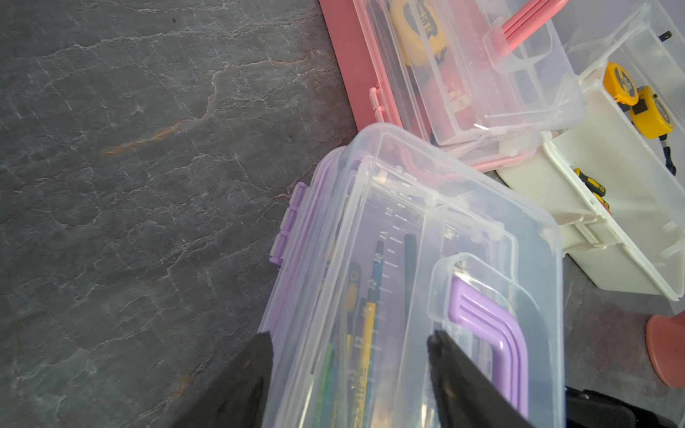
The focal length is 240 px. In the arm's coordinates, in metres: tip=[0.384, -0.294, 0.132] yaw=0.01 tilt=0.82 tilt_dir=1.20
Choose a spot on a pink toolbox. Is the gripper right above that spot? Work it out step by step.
Pink toolbox: at (457, 70)
Spot straight below the gripper: (294, 313)
Offset right in the image ≈ 0.086 m
Offset up in the image ≈ 0.156 m
Image right, in the arm's axes = (cos(yaw), sin(yaw)) = (cos(0.01), sin(0.01)) = (1.000, 0.010)
Image up, in the arm's axes = (-sin(yaw), cos(yaw)) = (-0.010, 1.000)
Move = offset right × image right + offset up × image up = 0.086 × (1.000, 0.010) + 0.156 × (-0.010, 1.000) = (0.084, 0.157) m
New position = tip + move = (0.384, -0.294) + (0.084, 0.157) = (0.468, -0.137) m
Distance to move = √(0.084² + 0.157²) = 0.178 m
Lined up (within 0.02 m)? 0.178 ≥ 0.02, so no
